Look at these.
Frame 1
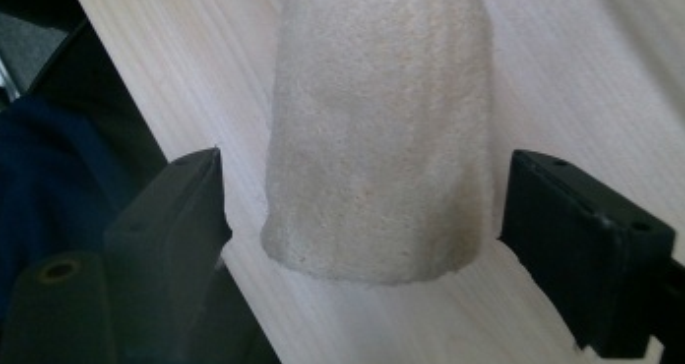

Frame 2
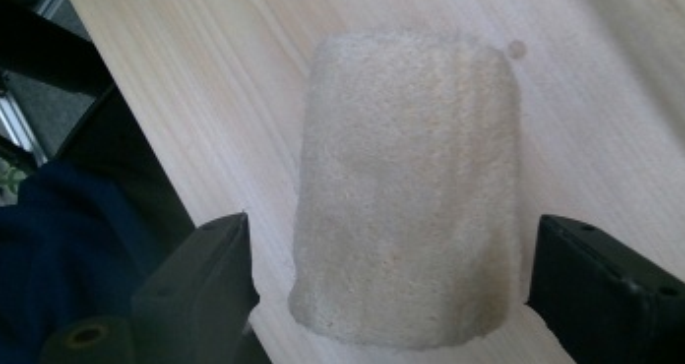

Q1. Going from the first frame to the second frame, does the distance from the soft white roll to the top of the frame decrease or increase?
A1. increase

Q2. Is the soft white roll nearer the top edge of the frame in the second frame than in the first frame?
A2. no

